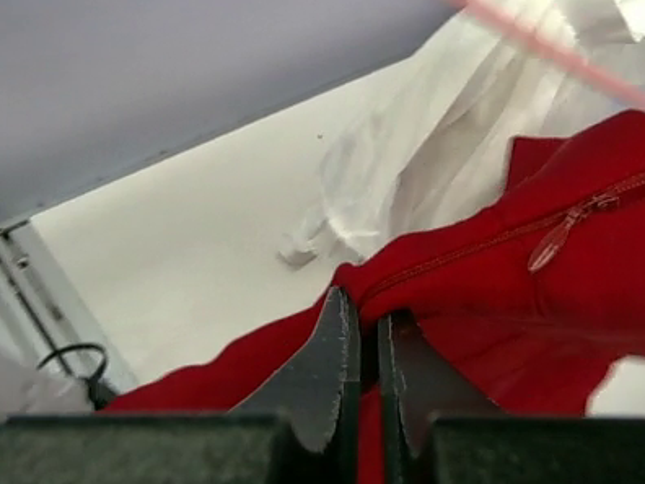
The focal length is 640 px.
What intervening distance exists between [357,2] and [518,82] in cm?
46.1

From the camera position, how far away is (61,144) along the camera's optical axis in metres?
0.65

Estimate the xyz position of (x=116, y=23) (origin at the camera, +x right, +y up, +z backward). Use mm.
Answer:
(-183, 195, -578)

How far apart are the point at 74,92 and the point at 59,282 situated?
0.582 feet

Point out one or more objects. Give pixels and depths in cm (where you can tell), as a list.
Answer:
- pink hanger [531, 41]
- skirt [614, 264]: 14.7 cm

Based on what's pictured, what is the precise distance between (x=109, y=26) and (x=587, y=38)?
414 millimetres

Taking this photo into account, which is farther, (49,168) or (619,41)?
(49,168)

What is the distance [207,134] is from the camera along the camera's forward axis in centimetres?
76.1

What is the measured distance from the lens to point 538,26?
0.34 meters

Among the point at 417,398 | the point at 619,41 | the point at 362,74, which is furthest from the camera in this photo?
the point at 362,74

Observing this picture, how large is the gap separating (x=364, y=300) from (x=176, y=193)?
572 millimetres

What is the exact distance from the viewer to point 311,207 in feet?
2.24

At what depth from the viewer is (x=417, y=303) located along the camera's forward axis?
0.14 meters

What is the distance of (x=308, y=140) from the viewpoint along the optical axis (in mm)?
749

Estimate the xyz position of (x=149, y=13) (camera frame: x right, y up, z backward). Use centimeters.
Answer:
(-15.8, 21.0, -59.3)

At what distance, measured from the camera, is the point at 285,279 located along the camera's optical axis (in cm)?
63.9

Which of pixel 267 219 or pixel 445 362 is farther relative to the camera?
pixel 267 219

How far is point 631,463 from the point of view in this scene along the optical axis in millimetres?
32
